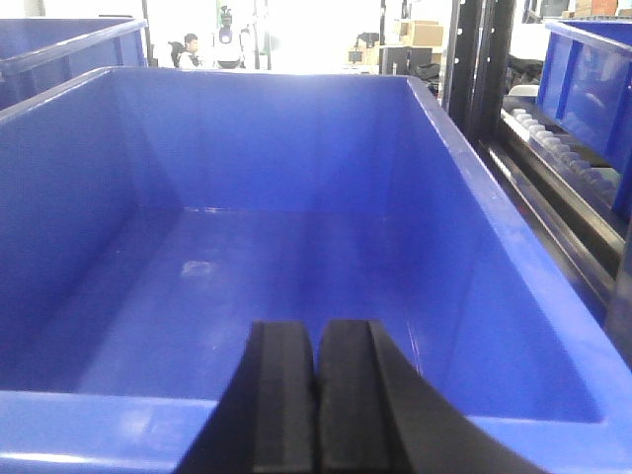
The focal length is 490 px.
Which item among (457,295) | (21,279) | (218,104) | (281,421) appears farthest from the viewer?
(218,104)

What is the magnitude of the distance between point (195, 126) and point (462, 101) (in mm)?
512

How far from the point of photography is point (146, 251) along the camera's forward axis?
506 millimetres

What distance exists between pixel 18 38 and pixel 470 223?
3.350 feet

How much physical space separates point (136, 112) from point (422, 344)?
39.4 cm

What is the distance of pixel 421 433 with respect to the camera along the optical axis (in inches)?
2.81

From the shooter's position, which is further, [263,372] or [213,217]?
[213,217]

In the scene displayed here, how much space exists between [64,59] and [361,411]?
2.402ft

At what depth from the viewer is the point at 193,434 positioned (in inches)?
4.87

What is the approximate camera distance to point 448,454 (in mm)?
66

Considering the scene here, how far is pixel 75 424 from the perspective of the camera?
0.13m

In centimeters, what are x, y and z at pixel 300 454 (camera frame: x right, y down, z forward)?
(-0.2, 3.3, 6.9)

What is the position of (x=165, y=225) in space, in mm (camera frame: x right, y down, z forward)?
(-170, 6, 556)

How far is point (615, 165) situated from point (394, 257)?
42.6 cm

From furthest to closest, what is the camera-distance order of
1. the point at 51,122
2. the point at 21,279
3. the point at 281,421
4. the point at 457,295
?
the point at 51,122
the point at 21,279
the point at 457,295
the point at 281,421

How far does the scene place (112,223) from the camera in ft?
1.71

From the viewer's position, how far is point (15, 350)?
365mm

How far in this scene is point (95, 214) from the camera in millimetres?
488

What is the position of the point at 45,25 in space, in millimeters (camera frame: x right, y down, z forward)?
(-511, -370, 936)

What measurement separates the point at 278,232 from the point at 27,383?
27.9cm

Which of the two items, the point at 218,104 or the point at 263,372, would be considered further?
the point at 218,104

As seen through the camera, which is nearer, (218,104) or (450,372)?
(450,372)

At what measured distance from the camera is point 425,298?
368 mm
